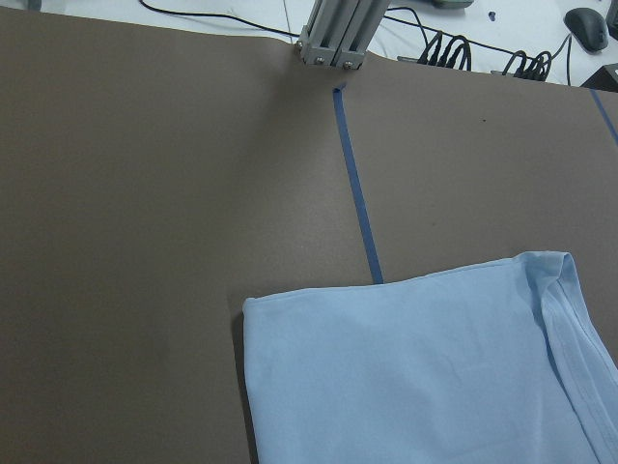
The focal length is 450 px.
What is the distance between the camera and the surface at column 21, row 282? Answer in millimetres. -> About 300 millimetres.
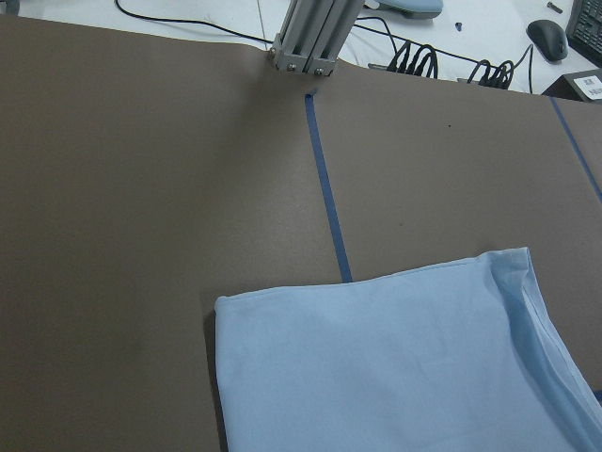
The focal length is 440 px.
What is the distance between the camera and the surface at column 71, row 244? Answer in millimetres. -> About 324 millimetres.
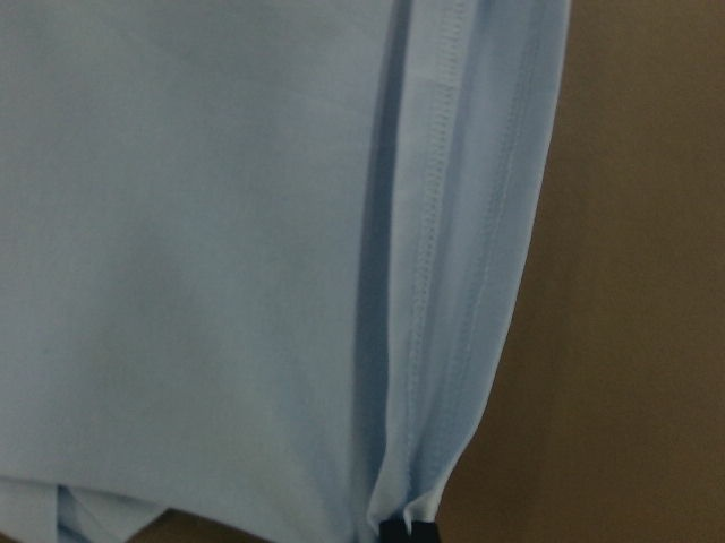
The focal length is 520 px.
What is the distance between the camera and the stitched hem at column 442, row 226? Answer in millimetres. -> About 191 millimetres.
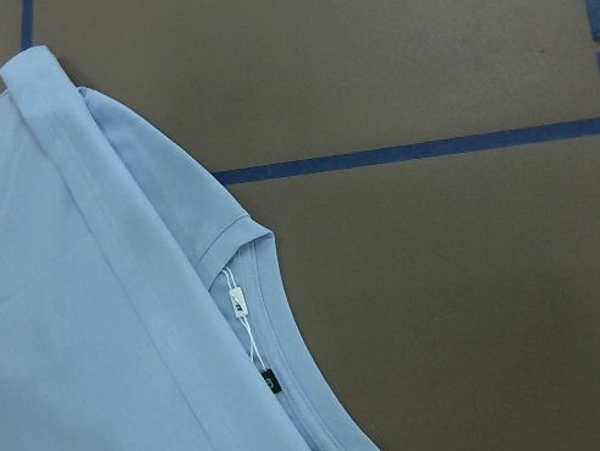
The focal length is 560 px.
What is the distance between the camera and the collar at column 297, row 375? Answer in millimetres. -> About 335 millimetres.
